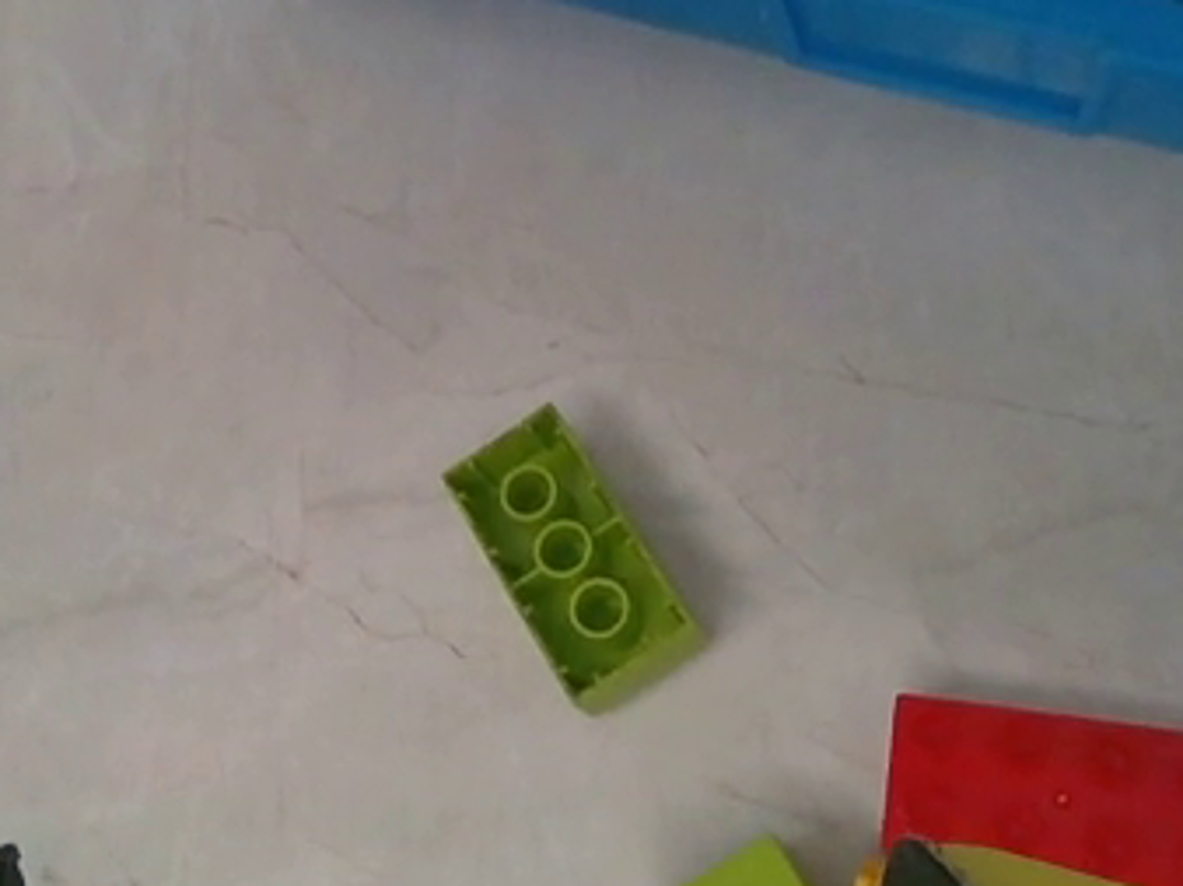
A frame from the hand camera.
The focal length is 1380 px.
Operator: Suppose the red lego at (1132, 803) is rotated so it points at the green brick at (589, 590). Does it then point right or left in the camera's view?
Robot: left
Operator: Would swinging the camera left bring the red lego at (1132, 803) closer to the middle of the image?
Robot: no
